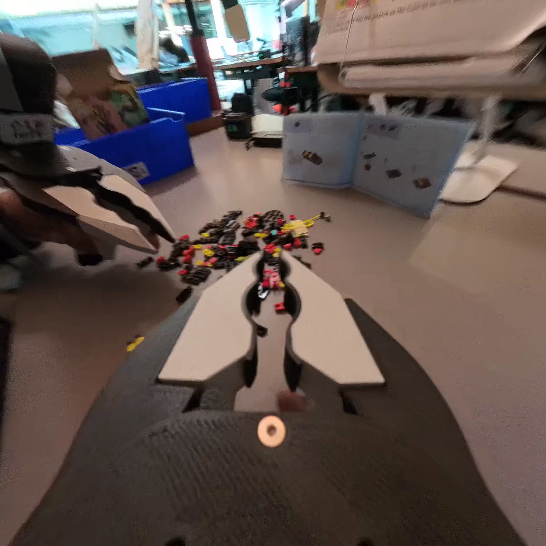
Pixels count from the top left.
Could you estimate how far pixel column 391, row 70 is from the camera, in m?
The camera is 0.271 metres from pixel column 391, row 70.
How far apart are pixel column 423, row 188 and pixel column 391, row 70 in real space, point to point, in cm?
Close to 14.3 centimetres.
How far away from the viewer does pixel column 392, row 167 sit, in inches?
I'd estimate 12.0 inches.
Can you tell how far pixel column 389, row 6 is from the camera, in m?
0.271 metres or so.
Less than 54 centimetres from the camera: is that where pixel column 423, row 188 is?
yes
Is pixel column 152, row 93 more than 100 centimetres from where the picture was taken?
no
